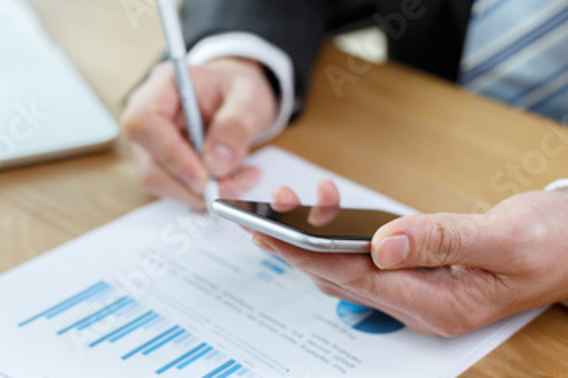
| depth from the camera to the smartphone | 681 mm |
